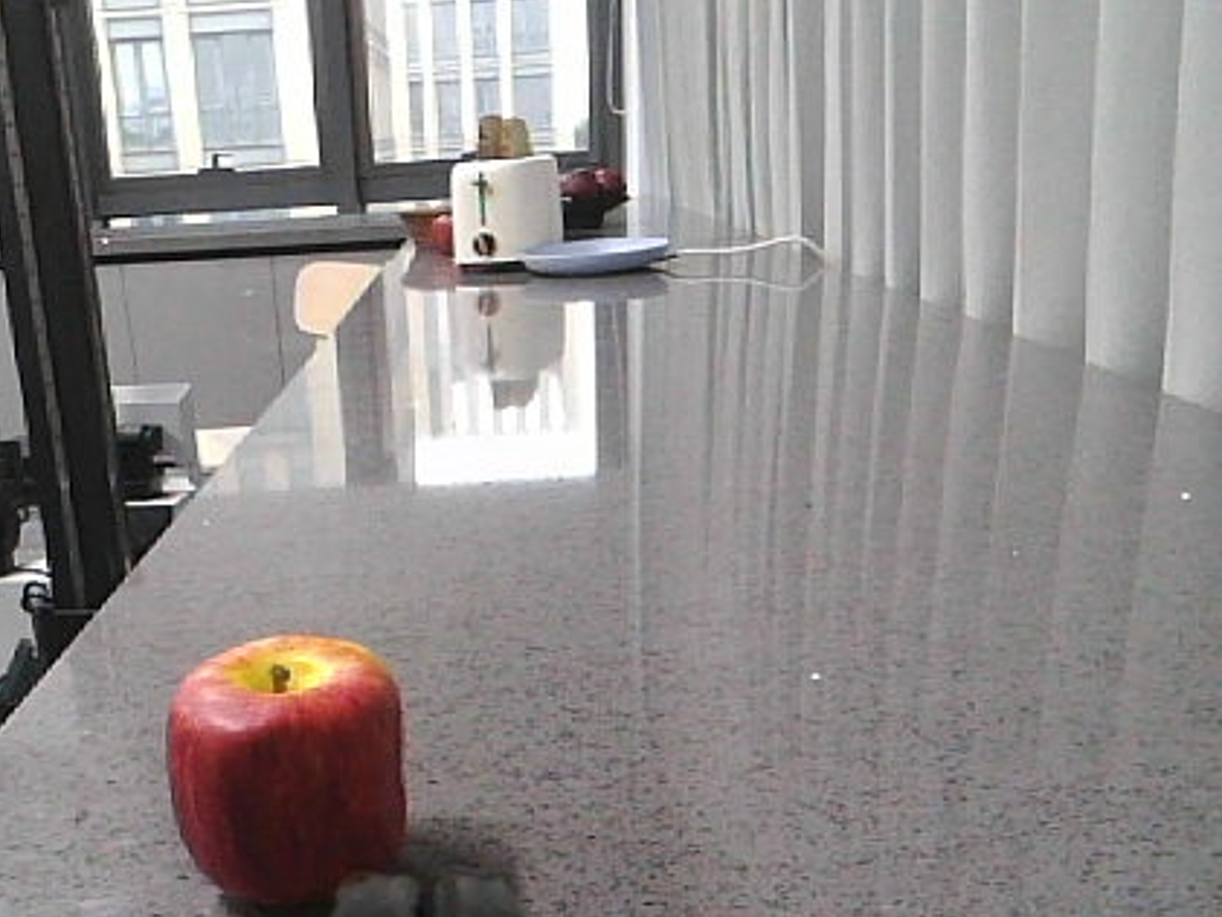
Query: If this were one lens of a stereo pair, which would show the smaller disparity between left and right images: the toaster or the apple?
Result: the toaster
Query: In a horizontally flipped copy of this photo, which side would the apple be on compared with the toaster, left or right?
Result: right
Query: If depth is the z coordinate along the optical axis, pointing away from the lens, is the depth of the toaster higher than that of the apple?
Result: yes
Query: Would the apple sit on the left once the photo is rotated through 180 degrees?
Result: no
Query: After a quarter turn clockwise of the image, which of the apple or the toaster lies closer to the right edge?
Result: the toaster
